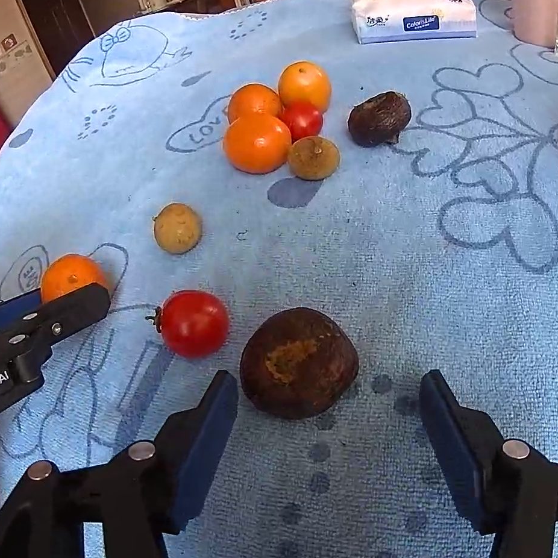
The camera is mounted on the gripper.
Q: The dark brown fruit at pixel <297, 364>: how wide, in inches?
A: ~1.5 in.
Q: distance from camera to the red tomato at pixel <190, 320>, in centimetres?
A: ~13.7 cm.
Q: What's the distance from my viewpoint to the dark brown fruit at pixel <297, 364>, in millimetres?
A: ~118 mm.
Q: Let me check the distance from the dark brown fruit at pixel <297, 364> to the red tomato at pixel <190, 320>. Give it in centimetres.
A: ~4.8 cm.
